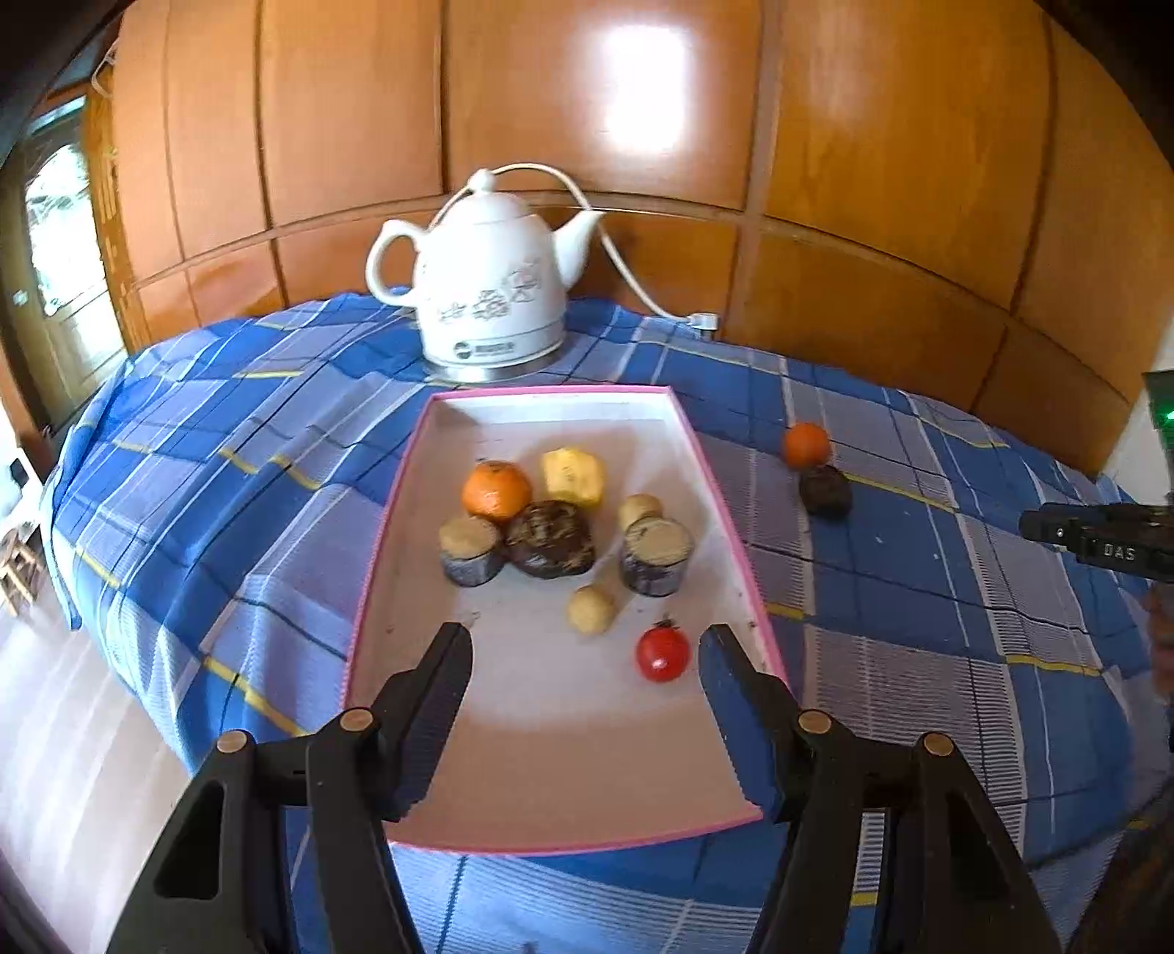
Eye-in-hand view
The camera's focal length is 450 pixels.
**If the tomato at (x=662, y=650) and the kettle swapped places, would the tomato at (x=662, y=650) look bigger to the camera afterward?**
no

**Scanning the photo from its left edge to its right, does the centre come before or after the blue check cloth at (x=218, y=488)?**
after

**Facing the lens head-on, would the blue check cloth at (x=218, y=488) be off to your left or right?**
right

**If you swept your eyes up from the bottom edge of the picture, which of the tomato at (x=662, y=650) or the kettle would you come to first?**
the tomato

